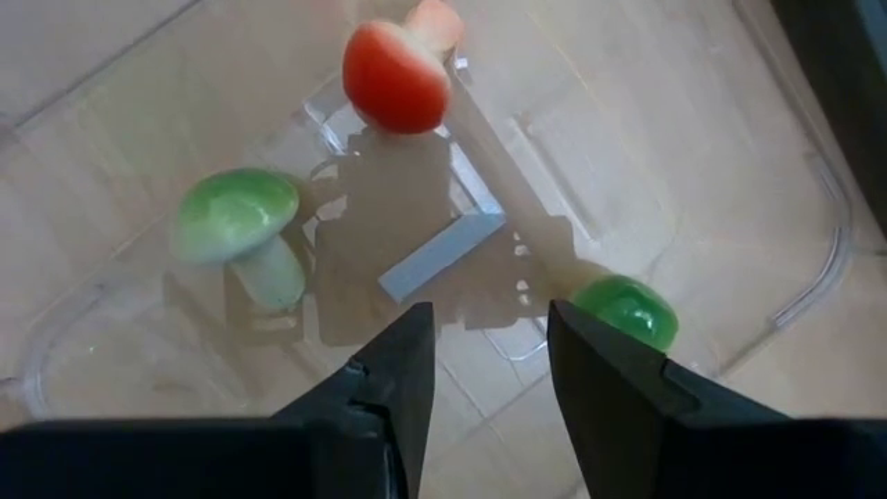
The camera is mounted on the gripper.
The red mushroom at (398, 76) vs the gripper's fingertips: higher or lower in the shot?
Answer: higher
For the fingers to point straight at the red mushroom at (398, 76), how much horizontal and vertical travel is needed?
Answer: left: 20 mm and up: 56 mm
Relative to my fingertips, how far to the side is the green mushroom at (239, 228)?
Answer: left: 54 mm
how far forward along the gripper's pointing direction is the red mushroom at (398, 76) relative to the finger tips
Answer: 8 mm
